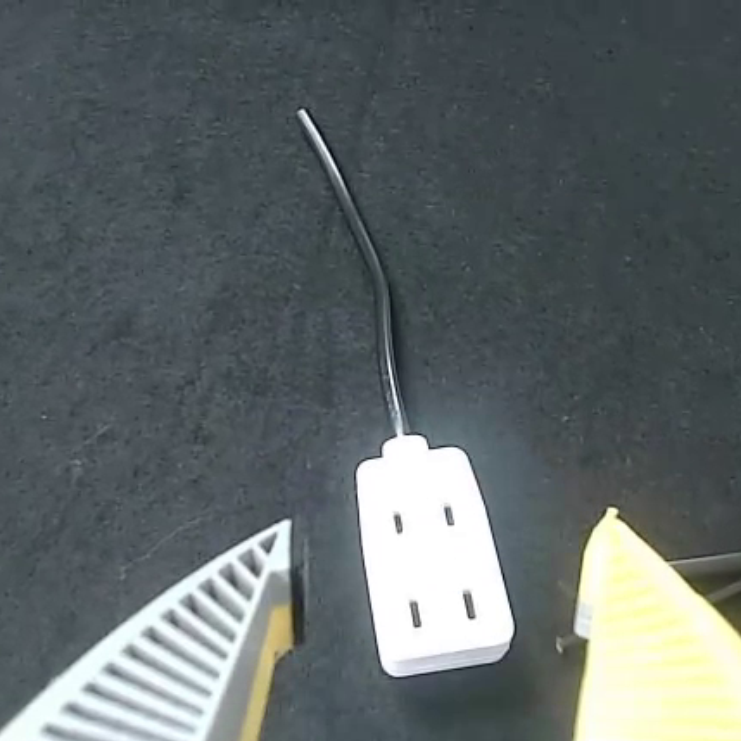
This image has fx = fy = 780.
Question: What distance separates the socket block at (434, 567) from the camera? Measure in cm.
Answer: 17 cm

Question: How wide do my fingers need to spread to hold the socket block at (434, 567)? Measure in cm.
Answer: 3 cm

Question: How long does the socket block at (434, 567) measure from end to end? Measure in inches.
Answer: 2 in

